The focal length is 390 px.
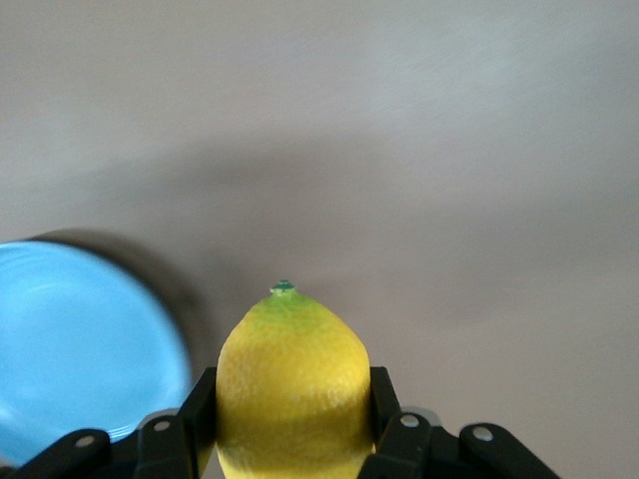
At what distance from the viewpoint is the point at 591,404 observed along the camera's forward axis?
0.30 meters

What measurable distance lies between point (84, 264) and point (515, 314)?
309 millimetres

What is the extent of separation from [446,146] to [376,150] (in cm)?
4.5

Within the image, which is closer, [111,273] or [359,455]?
[359,455]

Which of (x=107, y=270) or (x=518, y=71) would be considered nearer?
(x=518, y=71)

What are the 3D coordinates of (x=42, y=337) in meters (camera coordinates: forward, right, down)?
(0.291, -0.213, 0.074)

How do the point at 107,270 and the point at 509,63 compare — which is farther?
the point at 107,270

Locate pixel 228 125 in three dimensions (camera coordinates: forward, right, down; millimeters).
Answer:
(253, -62, -76)

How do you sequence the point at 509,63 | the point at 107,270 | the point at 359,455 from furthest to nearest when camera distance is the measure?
the point at 107,270
the point at 509,63
the point at 359,455

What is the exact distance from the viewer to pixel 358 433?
127 millimetres

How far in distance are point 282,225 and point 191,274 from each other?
0.08 meters

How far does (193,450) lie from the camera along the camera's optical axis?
117mm

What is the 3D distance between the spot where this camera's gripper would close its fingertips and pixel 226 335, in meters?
0.15

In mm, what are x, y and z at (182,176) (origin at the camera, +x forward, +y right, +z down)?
(263, -95, -44)

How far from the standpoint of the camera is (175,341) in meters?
0.28

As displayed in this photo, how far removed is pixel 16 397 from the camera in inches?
12.06

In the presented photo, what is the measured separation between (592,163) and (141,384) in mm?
359

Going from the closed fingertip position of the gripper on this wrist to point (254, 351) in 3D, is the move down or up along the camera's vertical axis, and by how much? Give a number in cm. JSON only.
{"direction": "up", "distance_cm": 2.3}

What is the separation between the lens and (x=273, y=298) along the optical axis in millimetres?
148

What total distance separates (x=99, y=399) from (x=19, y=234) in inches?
5.53

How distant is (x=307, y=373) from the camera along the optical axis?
4.87 inches

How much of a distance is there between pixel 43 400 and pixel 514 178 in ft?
1.29

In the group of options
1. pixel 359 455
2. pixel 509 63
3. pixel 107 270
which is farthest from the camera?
pixel 107 270

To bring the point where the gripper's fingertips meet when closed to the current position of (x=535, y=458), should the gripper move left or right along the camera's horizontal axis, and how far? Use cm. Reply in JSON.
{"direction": "right", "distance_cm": 6.4}

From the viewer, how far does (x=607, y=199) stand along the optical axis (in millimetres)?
255

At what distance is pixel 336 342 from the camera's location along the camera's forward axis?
5.33 inches

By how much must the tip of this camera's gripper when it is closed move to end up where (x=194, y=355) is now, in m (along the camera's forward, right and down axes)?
(0.138, -0.089, 0.030)
